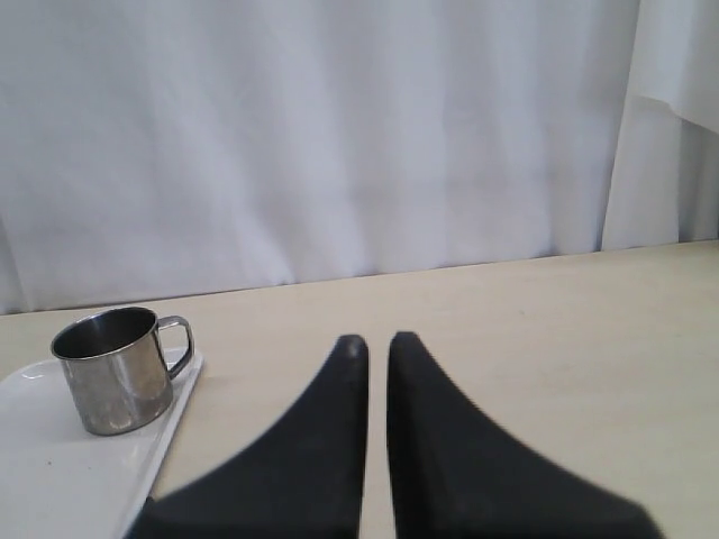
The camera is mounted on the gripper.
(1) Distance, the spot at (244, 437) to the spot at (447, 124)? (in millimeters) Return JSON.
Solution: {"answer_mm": 406}
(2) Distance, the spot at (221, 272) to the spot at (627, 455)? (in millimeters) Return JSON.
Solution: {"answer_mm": 493}
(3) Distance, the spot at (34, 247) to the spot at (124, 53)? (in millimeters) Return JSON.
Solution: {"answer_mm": 268}
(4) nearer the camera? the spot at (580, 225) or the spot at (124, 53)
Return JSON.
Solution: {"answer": "spot at (124, 53)"}
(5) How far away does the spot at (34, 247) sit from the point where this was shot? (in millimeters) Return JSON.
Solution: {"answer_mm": 682}
